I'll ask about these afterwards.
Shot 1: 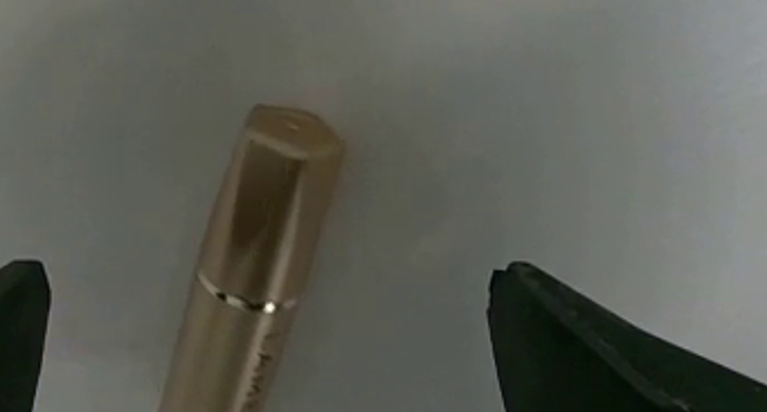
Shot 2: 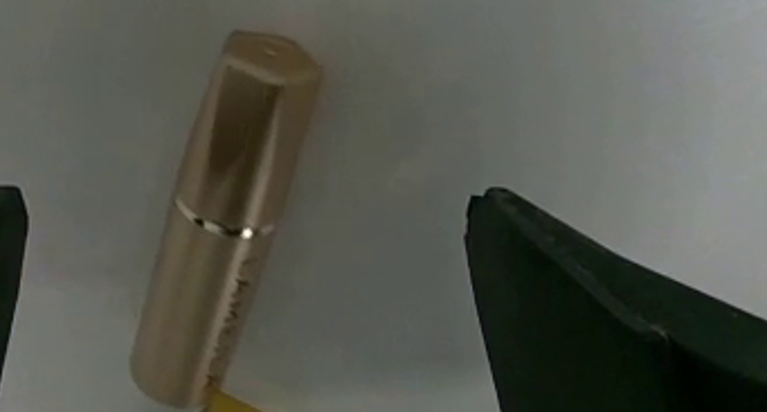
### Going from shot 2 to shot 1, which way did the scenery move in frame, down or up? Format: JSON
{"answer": "down"}

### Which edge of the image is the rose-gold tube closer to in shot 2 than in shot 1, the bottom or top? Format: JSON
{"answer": "top"}

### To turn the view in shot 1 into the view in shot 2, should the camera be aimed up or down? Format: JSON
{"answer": "down"}

